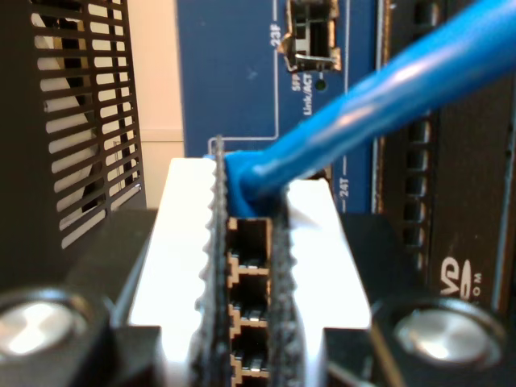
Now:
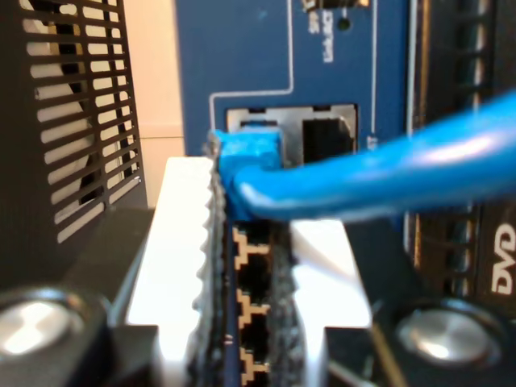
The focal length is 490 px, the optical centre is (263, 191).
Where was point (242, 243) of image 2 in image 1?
[233, 265]
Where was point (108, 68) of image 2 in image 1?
[112, 81]
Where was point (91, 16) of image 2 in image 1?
[97, 31]
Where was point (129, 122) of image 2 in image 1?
[131, 131]
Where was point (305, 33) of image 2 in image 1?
[288, 90]
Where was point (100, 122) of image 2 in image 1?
[104, 132]
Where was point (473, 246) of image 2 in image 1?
[426, 273]
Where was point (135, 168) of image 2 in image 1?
[135, 176]
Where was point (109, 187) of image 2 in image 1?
[110, 195]
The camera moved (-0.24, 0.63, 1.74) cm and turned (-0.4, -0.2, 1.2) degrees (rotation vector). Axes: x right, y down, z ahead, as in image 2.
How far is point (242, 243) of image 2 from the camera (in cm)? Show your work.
In image 1: (233, 265)
Lens distortion: small
With the camera's turn undone = (233, 265) rotated by (0.4, 0.2, -1.2) degrees = (236, 262)
Parallax in y = 262 - 243 = 19 px
Pixels from centre = 262 - 191 = 71 px
Depth = (focal length * move down - pixels from centre * move ahead) / parallax = (490 * 0.63 - 71 * 1.74) / 19 = (308.7 - 123.54) / 19 = 185.16 / 19 = 9.7 cm
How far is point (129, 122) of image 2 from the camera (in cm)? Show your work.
In image 1: (131, 131)
Lens distortion: small
With the camera's turn undone = (131, 131) rotated by (0.4, 0.2, -1.2) degrees = (131, 130)
Parallax in y = 130 - 122 = 8 px, too small to triangulate
Estimated depth: about 49.3 cm
